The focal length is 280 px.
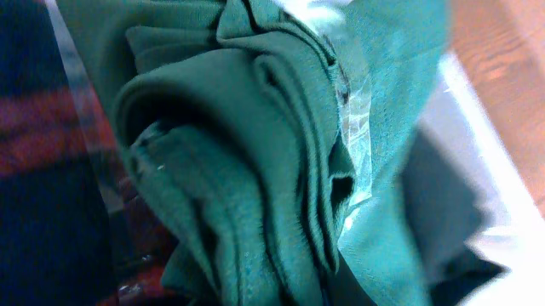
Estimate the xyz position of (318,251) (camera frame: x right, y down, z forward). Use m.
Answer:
(0.012, 0.027, 0.078)

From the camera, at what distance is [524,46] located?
0.63 metres

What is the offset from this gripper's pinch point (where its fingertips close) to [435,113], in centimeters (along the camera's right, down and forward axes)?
(11.0, -6.1, 9.0)

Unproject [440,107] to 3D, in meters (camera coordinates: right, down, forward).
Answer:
(0.112, -0.031, 0.185)

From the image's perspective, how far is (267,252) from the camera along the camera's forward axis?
72 millimetres

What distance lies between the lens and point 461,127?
18.2 centimetres

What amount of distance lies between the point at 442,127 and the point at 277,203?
6.40 inches

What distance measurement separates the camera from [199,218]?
0.07m

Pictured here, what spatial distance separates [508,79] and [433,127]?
539 mm

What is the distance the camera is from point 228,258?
0.217 feet

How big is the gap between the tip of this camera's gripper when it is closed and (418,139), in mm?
137

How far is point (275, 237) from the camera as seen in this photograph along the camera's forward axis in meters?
0.07

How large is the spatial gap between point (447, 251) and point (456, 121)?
0.08 meters

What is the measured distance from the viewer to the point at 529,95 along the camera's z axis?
570mm

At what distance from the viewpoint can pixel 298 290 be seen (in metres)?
0.07

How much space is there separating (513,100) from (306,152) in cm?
65.5

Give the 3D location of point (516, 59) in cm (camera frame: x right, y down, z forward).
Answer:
(52.4, -20.5, 59.3)

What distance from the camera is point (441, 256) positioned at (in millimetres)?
165

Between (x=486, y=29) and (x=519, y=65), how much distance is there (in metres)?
0.11

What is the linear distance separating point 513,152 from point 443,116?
16.42 inches
